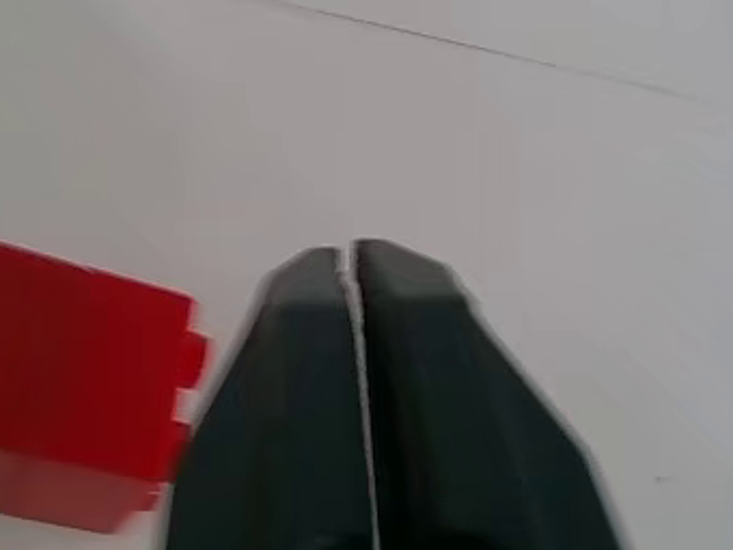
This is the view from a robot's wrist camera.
<question>What is the depth value of the red cube at (48, 385) in centimeters?</question>
<answer>12.0</answer>
<question>Looking at this photo, what's the depth of pixel (57, 363) in centimeters?</question>
<answer>12.2</answer>
<question>Please tell me the depth of pixel (399, 356) as seen from the camera. In centimeters, please.</question>
<answer>7.2</answer>
<question>In terms of distance to the camera, which is greater: pixel (464, 363) or pixel (455, 70)?</question>
<answer>pixel (455, 70)</answer>
<question>Nearer to camera: pixel (313, 259), or pixel (177, 363)?</question>
<answer>pixel (313, 259)</answer>
<question>Pixel (367, 255) is how far from the camera in centimeters?</question>
<answer>8.6</answer>
<question>distance from the red cube at (48, 385) to pixel (455, 70) in centimeters?</question>
<answer>19.3</answer>
